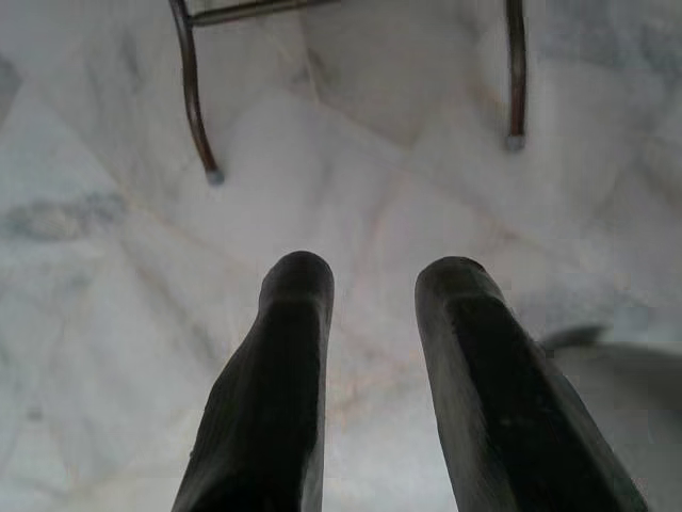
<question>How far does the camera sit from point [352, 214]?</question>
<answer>It's roughly 619 millimeters from the lens.</answer>
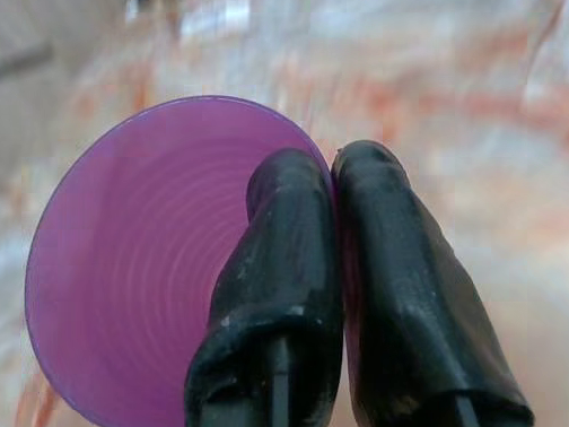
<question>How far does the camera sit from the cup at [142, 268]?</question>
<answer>It's roughly 115 millimeters from the lens.</answer>
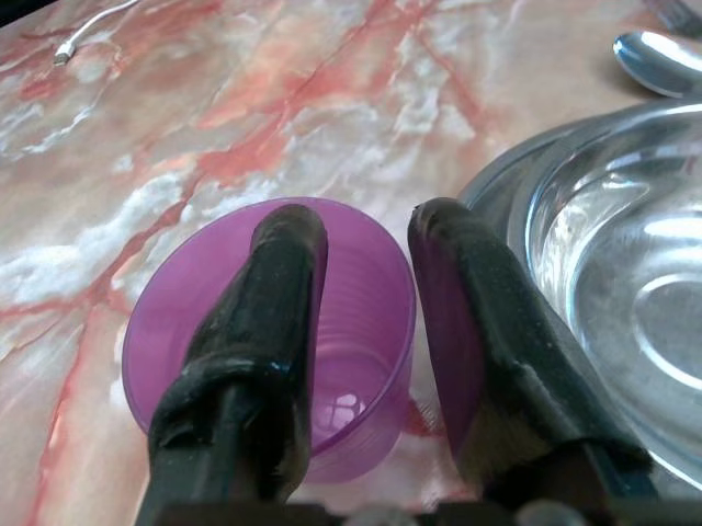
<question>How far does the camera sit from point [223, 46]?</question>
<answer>It's roughly 397 millimeters from the lens.</answer>
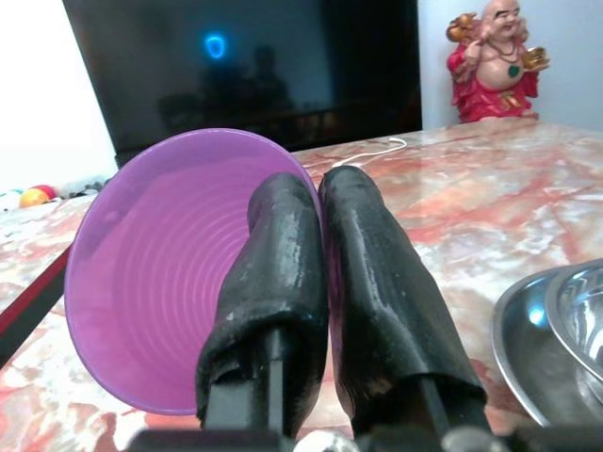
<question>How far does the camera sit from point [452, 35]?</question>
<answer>It's roughly 1249 millimeters from the lens.</answer>
